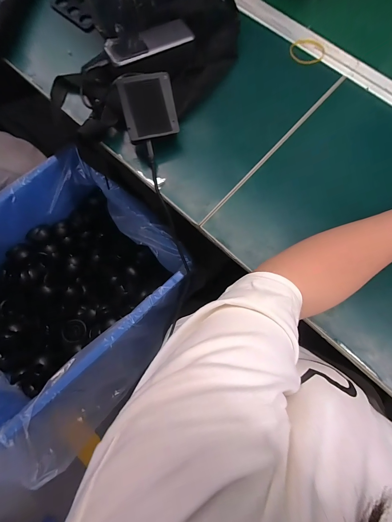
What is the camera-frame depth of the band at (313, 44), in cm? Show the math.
Edge pixels: (289, 52), (325, 52)
True span across the line of sight ≈ 6.0 cm
Apparent span = 325 - 289 = 36 px
Focal length ≈ 250 px
Depth = focal length * true span / apparent span = 250 * 6.0 / 36 = 41.7 cm
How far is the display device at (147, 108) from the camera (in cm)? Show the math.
Edge pixels: (140, 73), (155, 138)
True span across the line of sight ≈ 9.2 cm
Apparent span = sqrt((155 - 140)^2 + (138 - 73)^2) = 67 px
Depth = focal length * true span / apparent span = 250 * 9.2 / 67 = 34.3 cm
